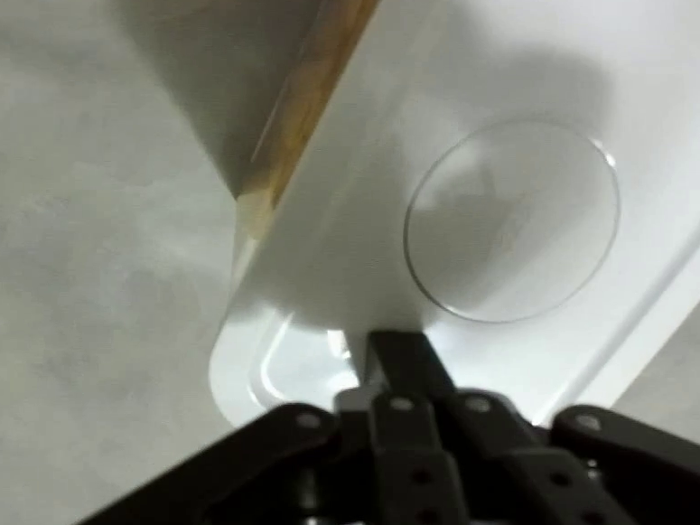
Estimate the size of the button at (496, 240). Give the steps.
Physical size ≈ 5.0 cm
Edges: (446, 309), (576, 135)
Size in the image = √((576 - 446)² + (309 - 135)²) = 217 px
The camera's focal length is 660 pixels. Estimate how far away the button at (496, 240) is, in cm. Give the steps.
Depth = focal length · physical size / size in the image = 660 · 5.0 / 217 = 15.2 cm
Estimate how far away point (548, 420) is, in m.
0.191
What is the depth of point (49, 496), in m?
0.395
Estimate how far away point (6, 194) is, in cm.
31.2
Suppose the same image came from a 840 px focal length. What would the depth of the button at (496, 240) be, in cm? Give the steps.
Depth = focal length · physical size / size in the image = 840 · 5.0 / 217 = 19.4 cm
